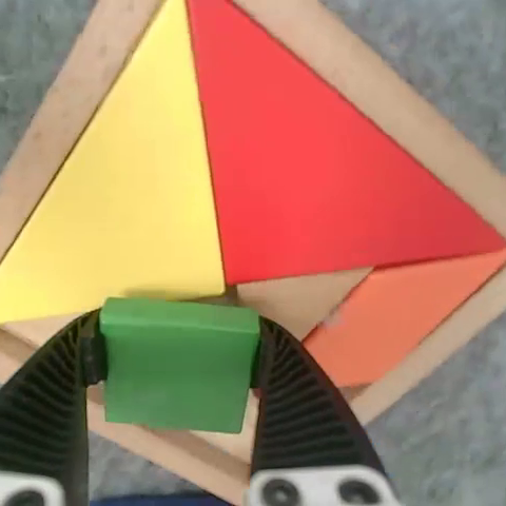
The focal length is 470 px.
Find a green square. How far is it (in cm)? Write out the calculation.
Pixel: (178, 355)
Edges: (107, 360), (250, 371)
Apparent span = √((250 - 107)² + (371 - 360)²) = 143 px
Real span ≈ 3.4 cm
Depth = focal length × real span / apparent span = 470 × 3.4 / 143 = 11.2 cm
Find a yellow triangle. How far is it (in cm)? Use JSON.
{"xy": [122, 226], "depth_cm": 11.7}
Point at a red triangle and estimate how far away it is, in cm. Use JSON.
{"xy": [319, 194], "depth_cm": 11.4}
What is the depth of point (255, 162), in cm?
11.0
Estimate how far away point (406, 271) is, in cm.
12.2
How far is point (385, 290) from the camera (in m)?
0.124
